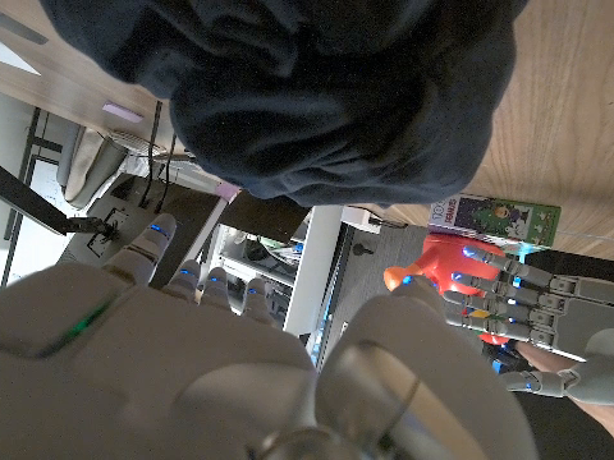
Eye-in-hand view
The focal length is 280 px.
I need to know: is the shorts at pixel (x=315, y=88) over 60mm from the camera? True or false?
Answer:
true
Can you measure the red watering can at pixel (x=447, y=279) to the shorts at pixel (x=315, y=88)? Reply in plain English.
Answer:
The shorts at pixel (x=315, y=88) lies at a distance from the red watering can at pixel (x=447, y=279) of about 463mm.
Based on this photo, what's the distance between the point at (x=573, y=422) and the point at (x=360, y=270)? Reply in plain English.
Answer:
The distance from the point at (x=573, y=422) to the point at (x=360, y=270) is 1284mm.
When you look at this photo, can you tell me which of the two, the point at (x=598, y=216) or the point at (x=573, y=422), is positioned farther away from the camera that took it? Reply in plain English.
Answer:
For the point at (x=598, y=216) versus the point at (x=573, y=422), the deeper object is the point at (x=573, y=422).
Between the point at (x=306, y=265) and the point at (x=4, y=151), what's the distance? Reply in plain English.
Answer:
The segment joining the point at (x=306, y=265) and the point at (x=4, y=151) has a length of 1784mm.
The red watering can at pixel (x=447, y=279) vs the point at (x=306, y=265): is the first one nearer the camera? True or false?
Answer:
true
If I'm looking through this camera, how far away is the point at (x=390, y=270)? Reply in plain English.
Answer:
The depth of the point at (x=390, y=270) is 520mm.
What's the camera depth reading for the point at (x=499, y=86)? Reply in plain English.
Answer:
Seen from the camera, the point at (x=499, y=86) lies at a depth of 140mm.
